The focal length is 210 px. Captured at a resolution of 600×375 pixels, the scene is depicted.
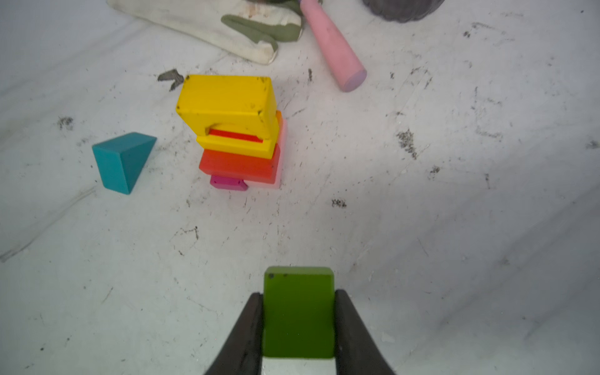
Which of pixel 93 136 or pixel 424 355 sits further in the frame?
pixel 93 136

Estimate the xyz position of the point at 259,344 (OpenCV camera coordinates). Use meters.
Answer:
(-0.015, 0.062, 0.085)

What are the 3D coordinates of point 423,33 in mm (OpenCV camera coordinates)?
(138, -150, 229)

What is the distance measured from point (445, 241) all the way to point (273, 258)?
139mm

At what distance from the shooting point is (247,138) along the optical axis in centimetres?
15.7

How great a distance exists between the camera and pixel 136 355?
0.160 metres

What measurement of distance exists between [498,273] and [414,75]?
0.178 metres

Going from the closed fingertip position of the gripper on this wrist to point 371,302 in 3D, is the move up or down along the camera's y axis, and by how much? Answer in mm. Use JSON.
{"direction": "down", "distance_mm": 36}

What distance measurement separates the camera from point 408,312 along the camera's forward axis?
0.513ft

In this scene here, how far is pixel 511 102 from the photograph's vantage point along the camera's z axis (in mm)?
199

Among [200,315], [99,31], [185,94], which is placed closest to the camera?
[185,94]

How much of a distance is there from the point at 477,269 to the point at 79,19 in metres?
0.508

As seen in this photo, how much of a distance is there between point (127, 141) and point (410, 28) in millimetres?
312

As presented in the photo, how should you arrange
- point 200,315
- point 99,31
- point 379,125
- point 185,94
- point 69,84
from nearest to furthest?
point 185,94
point 200,315
point 379,125
point 69,84
point 99,31

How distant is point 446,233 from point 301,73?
0.195 metres

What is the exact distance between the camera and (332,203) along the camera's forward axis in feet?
0.602

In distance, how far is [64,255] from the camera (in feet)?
0.613

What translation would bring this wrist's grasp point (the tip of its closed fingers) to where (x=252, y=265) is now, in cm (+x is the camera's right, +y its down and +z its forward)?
(-3.6, 1.5, 7.9)

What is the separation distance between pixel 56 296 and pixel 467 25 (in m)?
0.464

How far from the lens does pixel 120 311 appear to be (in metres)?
0.170

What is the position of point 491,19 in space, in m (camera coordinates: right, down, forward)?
(0.212, -0.164, 0.229)

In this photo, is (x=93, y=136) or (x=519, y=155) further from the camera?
(x=93, y=136)

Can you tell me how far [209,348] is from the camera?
0.158 meters

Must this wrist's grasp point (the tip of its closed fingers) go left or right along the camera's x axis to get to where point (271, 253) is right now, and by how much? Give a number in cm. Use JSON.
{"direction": "left", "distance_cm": 2.0}

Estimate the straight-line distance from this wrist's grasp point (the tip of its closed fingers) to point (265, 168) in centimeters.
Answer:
9.5

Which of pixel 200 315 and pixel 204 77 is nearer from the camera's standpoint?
pixel 204 77

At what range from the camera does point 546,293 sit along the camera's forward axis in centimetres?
15.4
